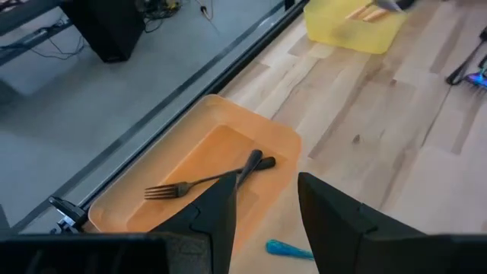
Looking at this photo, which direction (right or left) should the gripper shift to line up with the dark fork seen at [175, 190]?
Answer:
left
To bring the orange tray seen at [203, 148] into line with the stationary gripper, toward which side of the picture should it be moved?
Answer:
right
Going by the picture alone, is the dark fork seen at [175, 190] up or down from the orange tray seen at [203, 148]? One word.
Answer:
down
